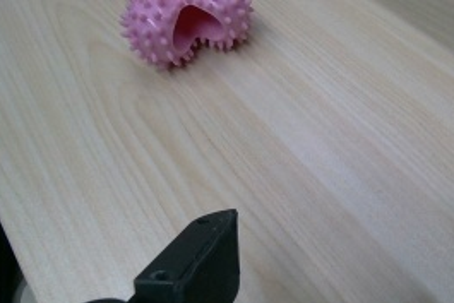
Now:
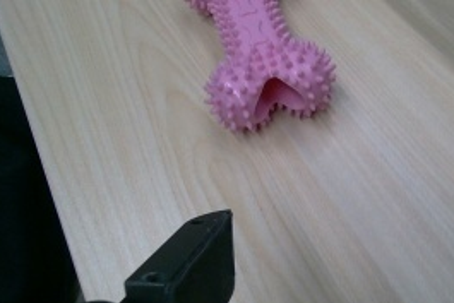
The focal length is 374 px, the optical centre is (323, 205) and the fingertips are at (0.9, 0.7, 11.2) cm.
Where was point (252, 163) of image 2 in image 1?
[179, 96]
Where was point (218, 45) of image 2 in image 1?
out of view
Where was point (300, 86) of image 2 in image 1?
[215, 9]
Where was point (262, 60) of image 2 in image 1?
out of view
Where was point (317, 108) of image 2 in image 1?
[238, 37]
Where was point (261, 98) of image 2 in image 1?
[178, 26]
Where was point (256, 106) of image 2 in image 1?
[173, 34]
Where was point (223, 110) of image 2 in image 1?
[140, 40]
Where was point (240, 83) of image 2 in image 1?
[154, 9]
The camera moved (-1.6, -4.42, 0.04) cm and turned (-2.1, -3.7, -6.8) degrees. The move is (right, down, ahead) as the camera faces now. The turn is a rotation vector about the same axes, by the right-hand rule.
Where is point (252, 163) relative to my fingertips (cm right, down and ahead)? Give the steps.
Match in image 1: (179, 96)
Lens distortion: small
Corrected for the turn = (179, 96) rotated by (2.1, 3.7, 6.8) degrees = (219, 69)
Shift in y = 69 - 163 = -94 px
Pixels from centre = 69 - 205 = -136 px
Depth = (focal length × move down - pixels from centre × move ahead) / shift = (374 × (-4.42) - (-136) × 0.04) / (-94) = (-1653.08 - (-5.44)) / (-94) = -1647.64 / (-94) = 17.5 cm
Right of the camera = (x - centre x) × depth / focal length = (252 - 323) × 17.5 / 374 = -3.3 cm
Down from the camera = (y - centre y) × depth / focal length = (163 - 205) × 17.5 / 374 = -2.0 cm
From the fingertips = (right, down, depth) - fingertips = (-3.3, -2.0, 17.5) - (0.9, 0.7, 11.2) = (-4.2, -2.7, 6.3) cm
Would the fingertips close on that exact spot? no
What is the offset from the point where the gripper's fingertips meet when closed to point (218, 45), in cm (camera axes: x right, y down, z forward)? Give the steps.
Match in image 1: out of view, so can't triangulate
Depth ≈ 20.6 cm
Right of the camera = (x - centre x) × depth / focal length = (218 - 323) × 20.6 / 374 = -5.8 cm
Down from the camera = (y - centre y) × depth / focal length = (45 - 205) × 20.6 / 374 = -8.8 cm
From the fingertips = (right, down, depth) - fingertips = (-5.8, -8.8, 20.6) - (0.9, 0.7, 11.2) = (-6.7, -9.5, 9.4) cm
Would the fingertips close on that exact spot? no
